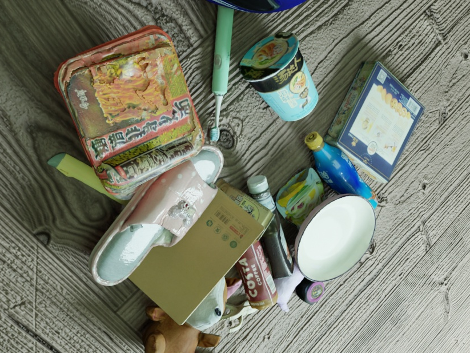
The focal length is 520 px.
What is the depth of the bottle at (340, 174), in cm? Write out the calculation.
Edges: (319, 133), (373, 208)
Actual size ≈ 18.1 cm
Apparent size = √((373 - 319)² + (208 - 133)²) = 92 px
Distance = focal length × actual size / apparent size = 520 × 18.1 / 92 = 102.3 cm
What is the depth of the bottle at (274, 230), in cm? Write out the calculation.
Edges: (255, 175), (284, 277)
Actual size ≈ 19.5 cm
Apparent size = √((284 - 255)² + (277 - 175)²) = 106 px
Distance = focal length × actual size / apparent size = 520 × 19.5 / 106 = 95.7 cm
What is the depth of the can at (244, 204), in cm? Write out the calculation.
Edges: (220, 179), (270, 222)
Actual size ≈ 11.3 cm
Apparent size = √((270 - 220)² + (222 - 179)²) = 66 px
Distance = focal length × actual size / apparent size = 520 × 11.3 / 66 = 89.0 cm
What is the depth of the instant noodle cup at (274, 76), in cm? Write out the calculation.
Edges: (264, 38), (294, 121)
Actual size ≈ 15.0 cm
Apparent size = √((294 - 264)² + (121 - 38)²) = 88 px
Distance = focal length × actual size / apparent size = 520 × 15.0 / 88 = 88.6 cm
